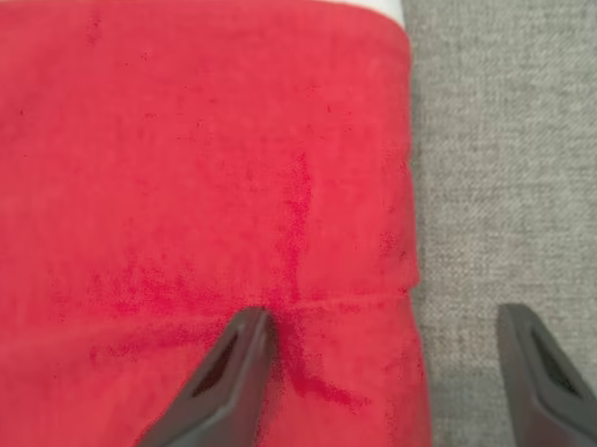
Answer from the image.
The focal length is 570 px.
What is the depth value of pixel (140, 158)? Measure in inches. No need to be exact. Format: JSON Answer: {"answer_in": 5}
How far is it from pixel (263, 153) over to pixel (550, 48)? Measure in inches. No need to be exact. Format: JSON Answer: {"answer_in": 3}
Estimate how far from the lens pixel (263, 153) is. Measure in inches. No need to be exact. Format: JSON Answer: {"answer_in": 5}
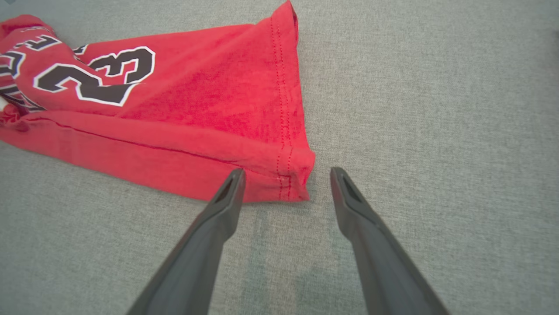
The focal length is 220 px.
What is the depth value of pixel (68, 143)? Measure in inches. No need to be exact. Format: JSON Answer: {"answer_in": 7}
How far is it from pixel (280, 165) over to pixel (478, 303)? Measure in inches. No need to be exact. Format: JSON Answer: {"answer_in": 6}
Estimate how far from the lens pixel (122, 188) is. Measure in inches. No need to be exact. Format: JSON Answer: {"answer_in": 7}
